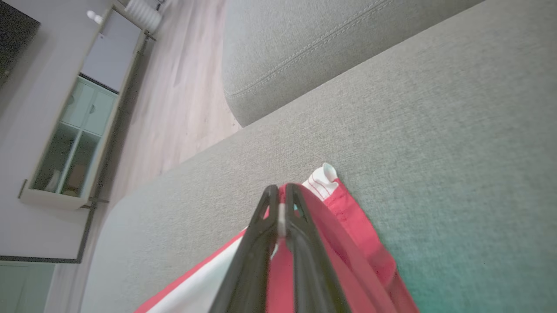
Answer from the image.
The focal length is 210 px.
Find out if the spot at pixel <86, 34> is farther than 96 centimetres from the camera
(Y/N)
Y

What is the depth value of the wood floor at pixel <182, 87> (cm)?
145.8 centimetres

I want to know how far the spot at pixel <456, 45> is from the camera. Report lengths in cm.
14.5 centimetres

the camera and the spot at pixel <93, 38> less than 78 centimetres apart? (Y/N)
N

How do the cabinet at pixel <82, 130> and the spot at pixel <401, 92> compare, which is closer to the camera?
the spot at pixel <401, 92>

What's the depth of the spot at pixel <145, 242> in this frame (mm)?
314 millimetres

